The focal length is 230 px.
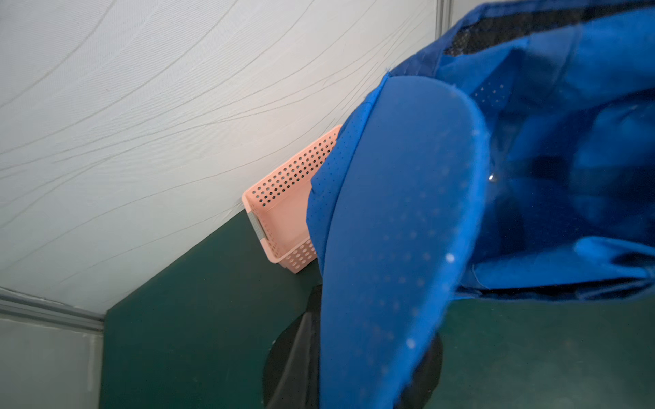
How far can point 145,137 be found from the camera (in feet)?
1.35

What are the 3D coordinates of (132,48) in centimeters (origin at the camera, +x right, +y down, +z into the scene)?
(-29.2, -21.4, 35.1)

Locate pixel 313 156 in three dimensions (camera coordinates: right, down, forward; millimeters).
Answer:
(-24, -93, 557)

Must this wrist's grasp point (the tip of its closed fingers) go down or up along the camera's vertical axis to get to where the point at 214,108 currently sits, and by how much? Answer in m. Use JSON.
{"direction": "up", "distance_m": 0.217}

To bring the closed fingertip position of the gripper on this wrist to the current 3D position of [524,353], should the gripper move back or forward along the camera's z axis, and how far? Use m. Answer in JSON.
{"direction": "forward", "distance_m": 0.205}

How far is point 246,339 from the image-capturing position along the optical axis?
1.375 feet

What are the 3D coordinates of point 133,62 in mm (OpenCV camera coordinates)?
(-297, -199, 358)

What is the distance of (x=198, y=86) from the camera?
425 millimetres

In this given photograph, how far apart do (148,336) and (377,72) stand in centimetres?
81.0

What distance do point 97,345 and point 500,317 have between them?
79.4 cm

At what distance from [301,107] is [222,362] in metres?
0.52

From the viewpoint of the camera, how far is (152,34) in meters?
0.36

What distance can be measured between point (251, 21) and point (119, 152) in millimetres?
321

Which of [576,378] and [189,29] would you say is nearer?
[576,378]

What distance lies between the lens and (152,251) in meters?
0.53

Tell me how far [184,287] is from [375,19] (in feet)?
2.44

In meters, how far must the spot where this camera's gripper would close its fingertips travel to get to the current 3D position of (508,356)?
0.35

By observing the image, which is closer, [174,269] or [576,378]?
[576,378]

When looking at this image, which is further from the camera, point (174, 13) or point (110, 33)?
point (174, 13)

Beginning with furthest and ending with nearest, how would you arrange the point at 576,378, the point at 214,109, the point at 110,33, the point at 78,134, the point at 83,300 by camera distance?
1. the point at 83,300
2. the point at 214,109
3. the point at 78,134
4. the point at 110,33
5. the point at 576,378

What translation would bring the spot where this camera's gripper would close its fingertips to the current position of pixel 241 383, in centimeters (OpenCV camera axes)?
(-13.8, 23.9, 28.7)

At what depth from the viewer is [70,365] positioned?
45.9 centimetres

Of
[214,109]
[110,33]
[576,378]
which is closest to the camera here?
[576,378]

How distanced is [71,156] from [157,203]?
0.481 ft

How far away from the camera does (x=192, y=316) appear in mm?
478

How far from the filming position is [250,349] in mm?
407

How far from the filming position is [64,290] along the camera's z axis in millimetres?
460
